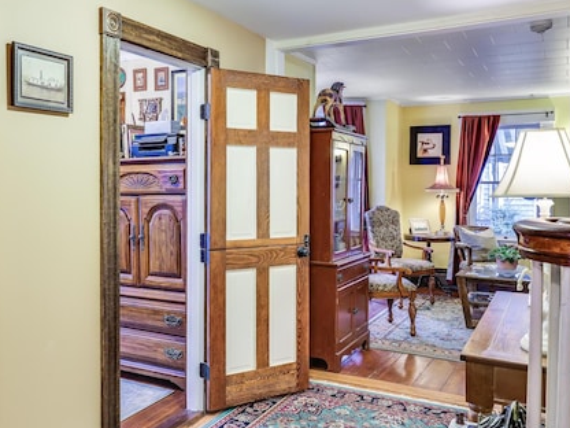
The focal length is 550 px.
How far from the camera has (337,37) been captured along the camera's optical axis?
3.81 metres

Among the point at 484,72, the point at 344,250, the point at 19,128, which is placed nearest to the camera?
the point at 19,128

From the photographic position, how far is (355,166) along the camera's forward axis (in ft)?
14.5

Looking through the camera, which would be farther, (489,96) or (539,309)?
(489,96)

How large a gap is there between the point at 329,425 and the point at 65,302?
1610 millimetres

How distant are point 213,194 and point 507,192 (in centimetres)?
161

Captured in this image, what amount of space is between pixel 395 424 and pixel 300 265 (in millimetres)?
1060

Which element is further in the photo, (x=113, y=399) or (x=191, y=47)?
(x=191, y=47)

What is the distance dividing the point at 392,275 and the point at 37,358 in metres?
3.63

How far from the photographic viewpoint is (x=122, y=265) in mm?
3809

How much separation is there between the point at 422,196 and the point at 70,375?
6061 mm

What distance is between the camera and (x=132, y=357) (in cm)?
382

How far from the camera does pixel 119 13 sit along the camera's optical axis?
2523 millimetres

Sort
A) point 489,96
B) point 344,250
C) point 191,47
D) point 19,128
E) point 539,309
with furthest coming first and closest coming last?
point 489,96
point 344,250
point 191,47
point 19,128
point 539,309

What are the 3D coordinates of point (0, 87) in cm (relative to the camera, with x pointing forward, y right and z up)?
(197, -108, 48)

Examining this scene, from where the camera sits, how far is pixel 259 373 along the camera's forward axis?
337 cm

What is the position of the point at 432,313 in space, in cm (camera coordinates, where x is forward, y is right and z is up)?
(593, 153, -104)

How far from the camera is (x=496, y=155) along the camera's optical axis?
24.1 ft

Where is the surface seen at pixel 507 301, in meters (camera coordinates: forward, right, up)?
(3.01, 1.16, -0.45)

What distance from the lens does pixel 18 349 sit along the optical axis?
6.82 ft

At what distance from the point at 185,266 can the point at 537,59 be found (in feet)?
11.8

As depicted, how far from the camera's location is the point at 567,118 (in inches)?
267

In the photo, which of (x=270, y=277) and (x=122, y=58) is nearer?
(x=270, y=277)
